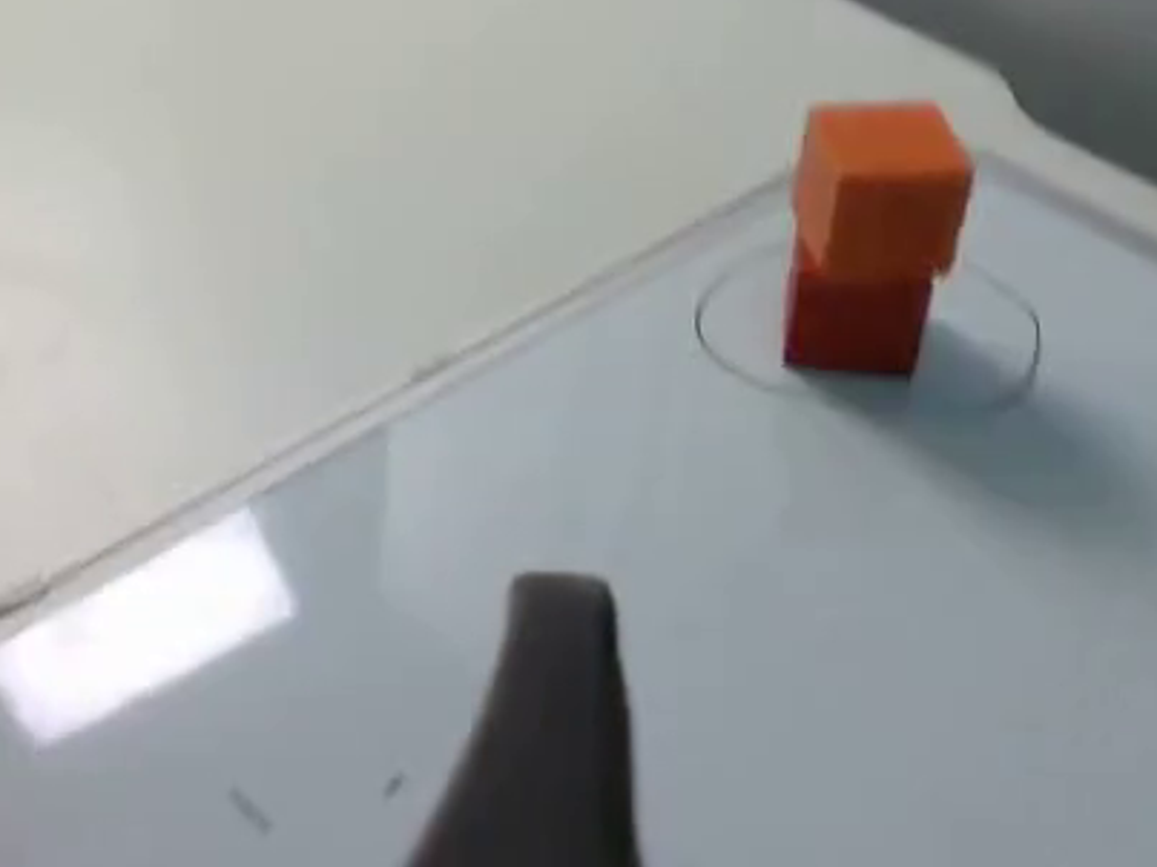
Query: What sign is the orange cube at pixel <879, 182>'s horizontal offset from centre if leftward counts as positive, negative or positive?
A: positive
B: negative
Result: B
Query: Would nudging the camera rightward bring the red cube at pixel <856, 317> closer to the middle of the view?
A: yes
B: no
Result: A
Query: After a quarter turn clockwise of the image, which of the orange cube at pixel <879, 182> or the red cube at pixel <856, 317> lies closer to the right edge?
A: the red cube
B: the orange cube
Result: B
